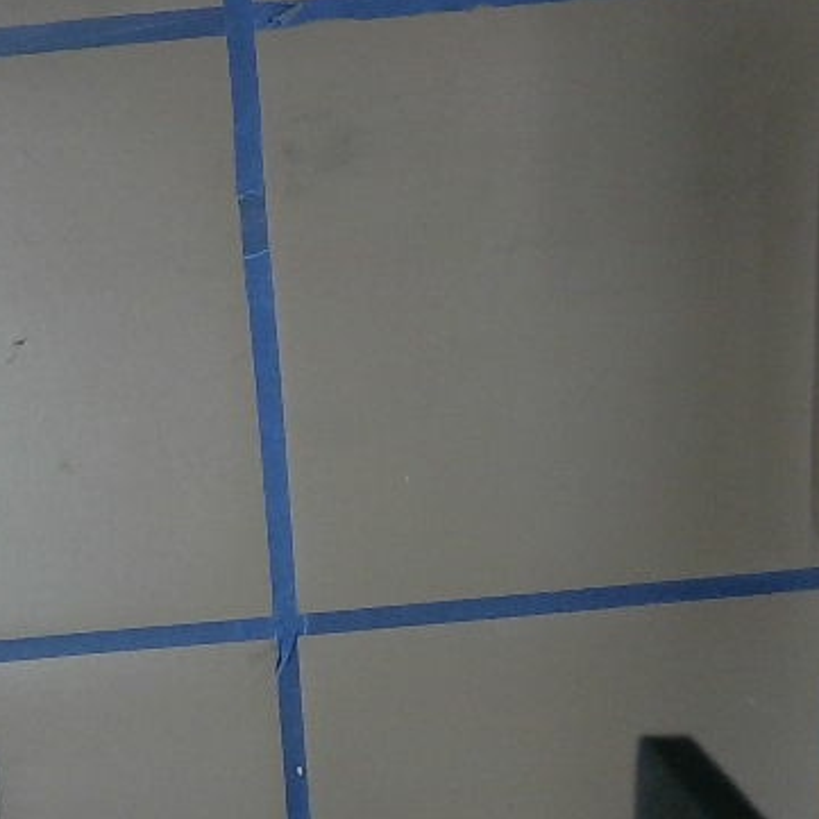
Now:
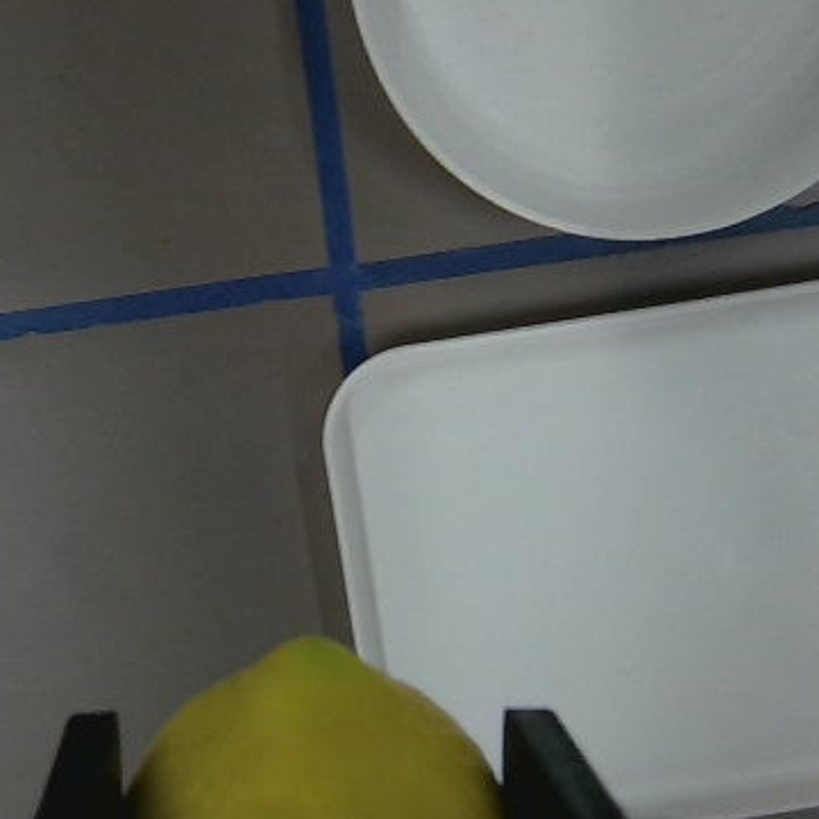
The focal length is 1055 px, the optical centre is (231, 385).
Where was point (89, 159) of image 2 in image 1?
out of view
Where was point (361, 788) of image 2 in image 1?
out of view
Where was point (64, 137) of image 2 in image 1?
out of view
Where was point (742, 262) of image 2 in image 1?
out of view
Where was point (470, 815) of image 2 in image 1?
moved
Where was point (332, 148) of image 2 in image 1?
out of view
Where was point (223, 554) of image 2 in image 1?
[733, 254]
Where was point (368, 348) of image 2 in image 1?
out of view
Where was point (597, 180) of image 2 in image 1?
out of view
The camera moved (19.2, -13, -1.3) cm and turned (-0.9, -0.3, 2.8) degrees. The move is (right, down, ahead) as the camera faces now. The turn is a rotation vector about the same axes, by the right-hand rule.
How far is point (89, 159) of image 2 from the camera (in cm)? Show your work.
Same point in image 1: out of view, so can't triangulate
Depth by eye ≈ 36.5 cm
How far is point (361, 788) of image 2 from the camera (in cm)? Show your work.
Same point in image 1: out of view, so can't triangulate
Depth by eye ≈ 13.5 cm
